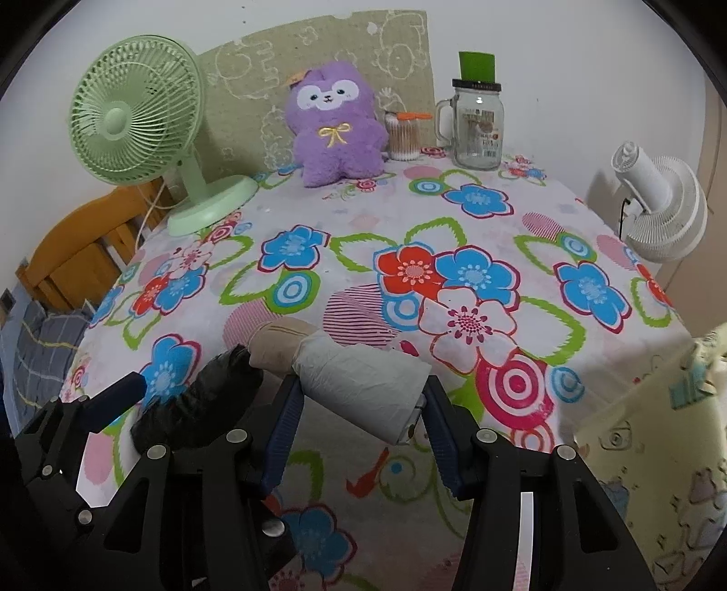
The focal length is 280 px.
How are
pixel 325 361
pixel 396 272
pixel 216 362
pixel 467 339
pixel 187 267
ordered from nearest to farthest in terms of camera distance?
pixel 325 361 → pixel 216 362 → pixel 467 339 → pixel 396 272 → pixel 187 267

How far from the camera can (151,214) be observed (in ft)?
1.481

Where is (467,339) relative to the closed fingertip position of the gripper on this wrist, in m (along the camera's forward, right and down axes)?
(0.045, 0.069, -0.018)

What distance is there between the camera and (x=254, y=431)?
0.263 ft

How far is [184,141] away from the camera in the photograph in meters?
0.250

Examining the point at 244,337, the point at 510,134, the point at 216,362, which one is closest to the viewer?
the point at 216,362

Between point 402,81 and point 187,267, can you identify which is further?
point 402,81

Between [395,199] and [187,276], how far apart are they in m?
0.259

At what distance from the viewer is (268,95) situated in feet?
1.192

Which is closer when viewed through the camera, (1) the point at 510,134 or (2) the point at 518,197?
(2) the point at 518,197

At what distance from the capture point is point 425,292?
0.678 ft

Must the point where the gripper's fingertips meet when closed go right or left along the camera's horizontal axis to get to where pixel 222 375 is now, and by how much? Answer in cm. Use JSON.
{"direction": "left", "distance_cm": 7.9}

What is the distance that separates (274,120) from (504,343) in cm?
50.2

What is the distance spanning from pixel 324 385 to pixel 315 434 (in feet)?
0.184

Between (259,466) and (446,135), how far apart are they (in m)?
0.554

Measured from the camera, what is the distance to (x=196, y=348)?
20.0 cm

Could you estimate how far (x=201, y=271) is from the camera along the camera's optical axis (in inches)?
10.87

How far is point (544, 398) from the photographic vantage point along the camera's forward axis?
137mm

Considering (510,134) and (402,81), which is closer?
(402,81)

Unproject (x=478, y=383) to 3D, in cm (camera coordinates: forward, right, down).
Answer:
(15.3, 7.0, 4.3)

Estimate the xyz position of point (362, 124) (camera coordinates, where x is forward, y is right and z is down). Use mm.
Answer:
(327, 2, -260)

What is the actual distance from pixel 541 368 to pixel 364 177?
331 millimetres

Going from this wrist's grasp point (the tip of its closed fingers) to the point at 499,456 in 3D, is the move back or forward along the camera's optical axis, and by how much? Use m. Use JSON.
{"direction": "back", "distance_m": 0.065}

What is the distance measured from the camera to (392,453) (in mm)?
135

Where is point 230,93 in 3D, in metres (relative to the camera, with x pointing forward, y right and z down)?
(0.345, -0.233, -0.389)

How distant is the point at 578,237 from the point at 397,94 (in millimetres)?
380

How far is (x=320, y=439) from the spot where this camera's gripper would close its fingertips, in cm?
4.5
